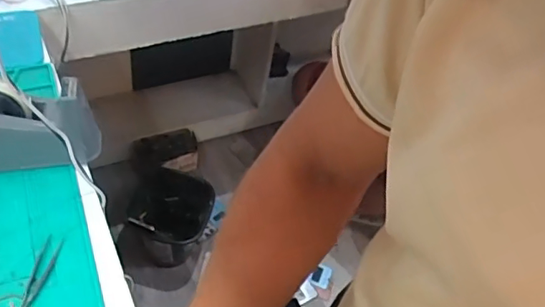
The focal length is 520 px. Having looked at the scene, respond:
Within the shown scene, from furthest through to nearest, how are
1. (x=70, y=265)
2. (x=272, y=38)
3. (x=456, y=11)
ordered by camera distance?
(x=272, y=38)
(x=70, y=265)
(x=456, y=11)

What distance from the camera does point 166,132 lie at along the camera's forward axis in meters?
1.633

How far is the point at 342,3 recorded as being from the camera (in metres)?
1.177

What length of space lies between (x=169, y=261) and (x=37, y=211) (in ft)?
2.712

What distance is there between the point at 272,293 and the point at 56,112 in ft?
1.248

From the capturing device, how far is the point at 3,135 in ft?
1.963

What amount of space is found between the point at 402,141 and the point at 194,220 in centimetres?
118.9

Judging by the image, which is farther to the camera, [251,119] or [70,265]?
[251,119]

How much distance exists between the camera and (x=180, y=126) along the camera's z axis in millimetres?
1652

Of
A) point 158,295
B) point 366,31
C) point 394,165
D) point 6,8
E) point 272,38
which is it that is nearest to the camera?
point 394,165

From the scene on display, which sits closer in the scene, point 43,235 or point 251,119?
point 43,235

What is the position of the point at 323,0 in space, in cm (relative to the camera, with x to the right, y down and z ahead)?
(10.7, -32.8, 114.0)

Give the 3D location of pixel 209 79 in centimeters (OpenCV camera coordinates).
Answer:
(-22.1, -25.4, 180.7)

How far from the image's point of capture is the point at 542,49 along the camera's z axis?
7.34 inches

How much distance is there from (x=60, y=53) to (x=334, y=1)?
58.9 cm

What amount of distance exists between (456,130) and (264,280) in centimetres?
23.3

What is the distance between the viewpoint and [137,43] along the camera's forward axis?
998 mm

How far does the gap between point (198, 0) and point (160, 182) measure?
57.4 cm

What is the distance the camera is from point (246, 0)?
3.400ft

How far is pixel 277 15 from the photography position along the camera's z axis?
1.112 m

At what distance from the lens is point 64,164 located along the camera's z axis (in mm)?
645

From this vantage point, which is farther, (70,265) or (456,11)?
(70,265)

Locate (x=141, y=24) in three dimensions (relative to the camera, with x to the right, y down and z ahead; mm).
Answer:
(-248, -244, 971)
